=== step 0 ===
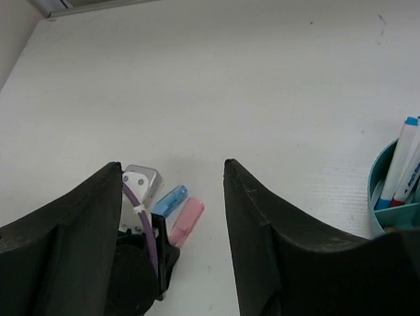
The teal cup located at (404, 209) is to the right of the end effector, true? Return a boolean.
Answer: true
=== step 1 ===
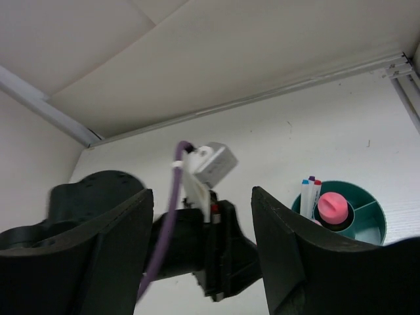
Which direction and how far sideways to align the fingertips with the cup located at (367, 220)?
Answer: It's 29.0 centimetres to the right.
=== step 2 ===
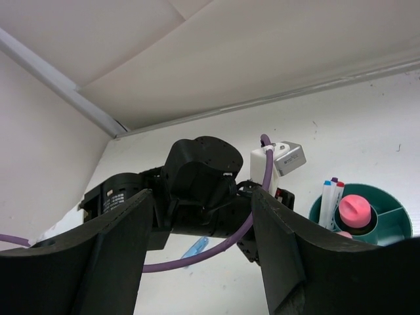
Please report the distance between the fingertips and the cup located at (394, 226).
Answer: 44.5 centimetres away.
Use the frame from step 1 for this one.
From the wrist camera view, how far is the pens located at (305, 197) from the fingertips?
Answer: approx 36.6 centimetres
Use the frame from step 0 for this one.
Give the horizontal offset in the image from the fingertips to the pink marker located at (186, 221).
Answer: Close to 0.8 centimetres to the right.
